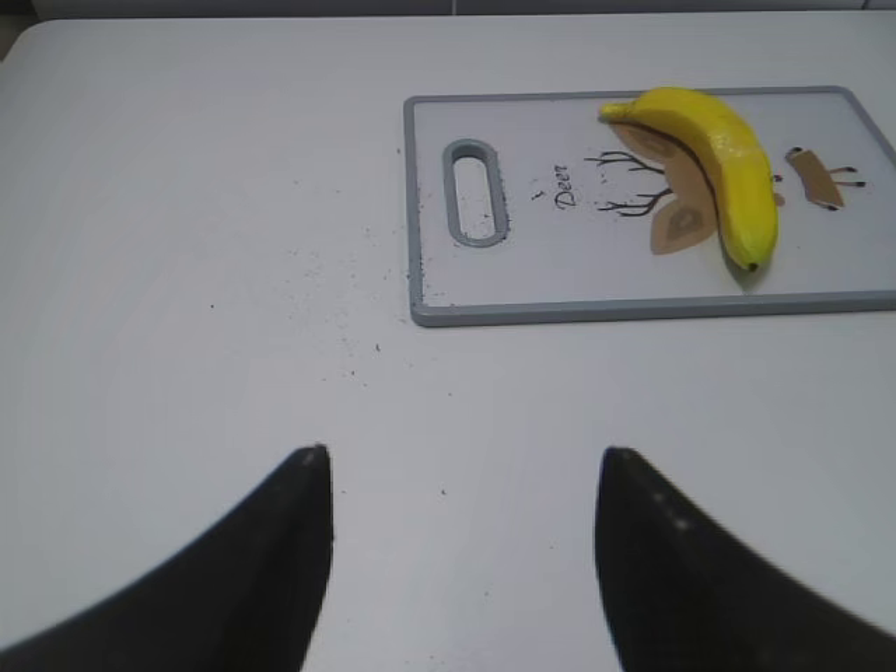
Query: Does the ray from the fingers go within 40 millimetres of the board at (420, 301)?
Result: nope
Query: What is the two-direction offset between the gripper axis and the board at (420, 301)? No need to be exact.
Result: left 23 millimetres, then down 69 millimetres
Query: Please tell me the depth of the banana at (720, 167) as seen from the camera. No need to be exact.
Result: 458 millimetres
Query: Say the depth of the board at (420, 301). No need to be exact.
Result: 428 millimetres
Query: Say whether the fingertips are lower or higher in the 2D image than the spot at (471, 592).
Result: higher
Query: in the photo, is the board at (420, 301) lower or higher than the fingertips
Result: higher
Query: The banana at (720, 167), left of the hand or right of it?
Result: right
